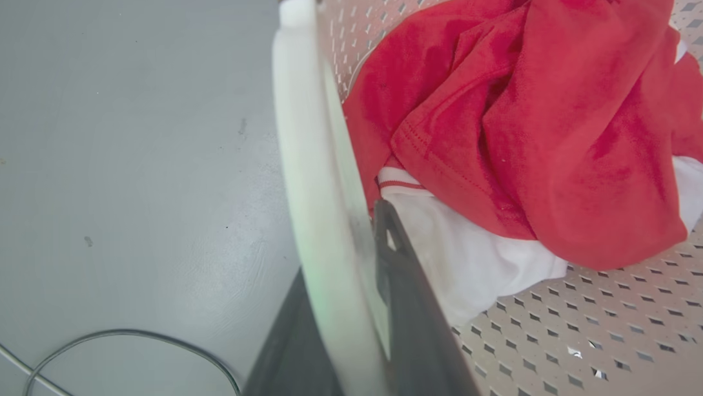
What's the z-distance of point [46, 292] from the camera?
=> Somewhere near 41.2 cm.
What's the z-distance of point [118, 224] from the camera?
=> Somewhere near 40.3 cm.
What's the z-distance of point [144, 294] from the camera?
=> Somewhere near 41.5 cm.
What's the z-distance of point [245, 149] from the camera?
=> Somewhere near 37.2 cm.
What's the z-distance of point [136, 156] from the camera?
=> Somewhere near 39.0 cm.
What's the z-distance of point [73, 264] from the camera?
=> Somewhere near 40.8 cm.
